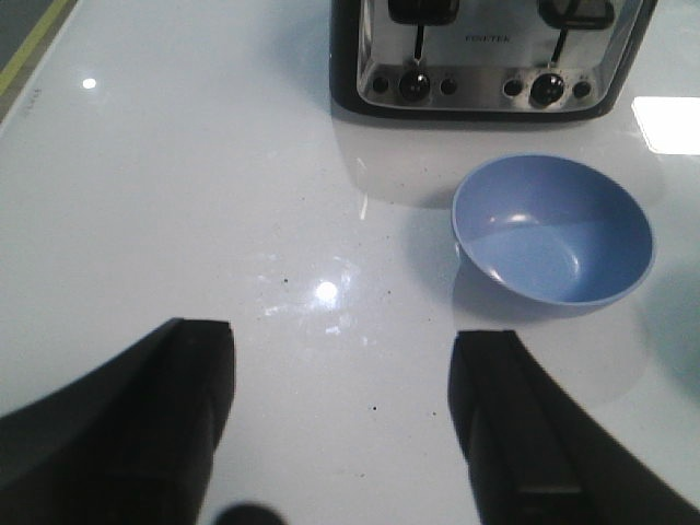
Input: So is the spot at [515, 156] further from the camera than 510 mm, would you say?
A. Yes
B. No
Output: B
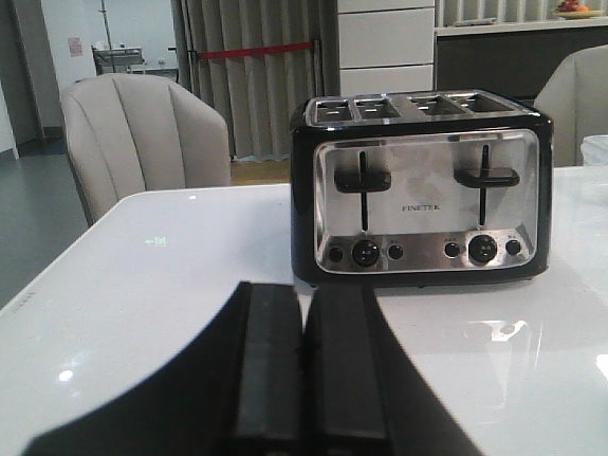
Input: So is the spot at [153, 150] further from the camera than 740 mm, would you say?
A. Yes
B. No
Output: A
